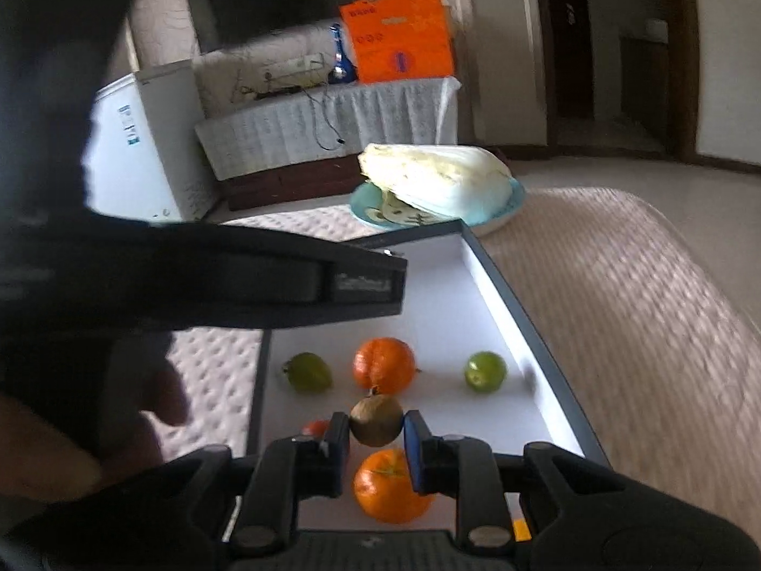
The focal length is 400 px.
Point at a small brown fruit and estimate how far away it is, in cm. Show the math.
Pixel: (377, 416)
Edge pixels: (357, 440), (396, 400)
Size in pixels = sqrt((396 - 357)**2 + (440 - 400)**2) = 56 px
Actual size ~ 1.9 cm
Depth = focal length * actual size / size in pixels = 400 * 1.9 / 56 = 13.6 cm
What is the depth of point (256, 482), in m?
0.074
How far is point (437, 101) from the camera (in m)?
1.452
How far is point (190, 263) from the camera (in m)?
0.073
